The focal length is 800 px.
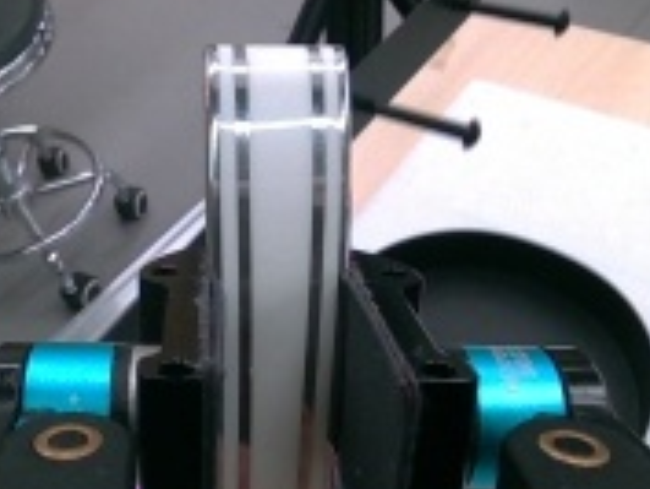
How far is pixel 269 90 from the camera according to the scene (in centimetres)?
8.9

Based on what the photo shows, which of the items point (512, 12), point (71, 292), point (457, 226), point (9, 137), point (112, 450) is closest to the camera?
point (112, 450)

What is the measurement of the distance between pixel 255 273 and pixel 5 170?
1.279 metres

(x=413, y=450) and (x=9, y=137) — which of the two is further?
(x=9, y=137)

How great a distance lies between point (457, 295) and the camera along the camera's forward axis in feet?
1.470

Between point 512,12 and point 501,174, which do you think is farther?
point 501,174

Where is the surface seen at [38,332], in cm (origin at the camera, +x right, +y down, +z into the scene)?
(-47.0, 14.5, 124.9)

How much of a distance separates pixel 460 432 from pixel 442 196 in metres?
0.436

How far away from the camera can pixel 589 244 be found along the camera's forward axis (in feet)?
1.572

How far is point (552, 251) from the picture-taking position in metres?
0.429

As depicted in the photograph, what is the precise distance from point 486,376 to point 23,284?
1.349m

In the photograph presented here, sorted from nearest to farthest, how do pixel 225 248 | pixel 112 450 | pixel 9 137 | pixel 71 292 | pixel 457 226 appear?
pixel 112 450 → pixel 225 248 → pixel 457 226 → pixel 71 292 → pixel 9 137

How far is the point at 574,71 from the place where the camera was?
612mm

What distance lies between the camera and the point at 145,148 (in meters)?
1.556

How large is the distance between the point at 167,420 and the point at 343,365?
0.077 ft

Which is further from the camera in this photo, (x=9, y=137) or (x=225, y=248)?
(x=9, y=137)

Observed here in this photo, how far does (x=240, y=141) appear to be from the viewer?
8.8 cm

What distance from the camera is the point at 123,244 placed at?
1376 millimetres

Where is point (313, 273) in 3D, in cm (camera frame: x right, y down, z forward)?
(-0.2, 0.3, 9.1)

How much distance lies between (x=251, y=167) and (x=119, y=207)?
1367 mm

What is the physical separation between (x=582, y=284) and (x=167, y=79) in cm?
143.1

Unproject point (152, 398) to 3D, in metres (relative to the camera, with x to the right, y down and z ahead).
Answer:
(-0.017, 0.016, 0.078)

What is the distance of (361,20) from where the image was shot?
148.1 cm
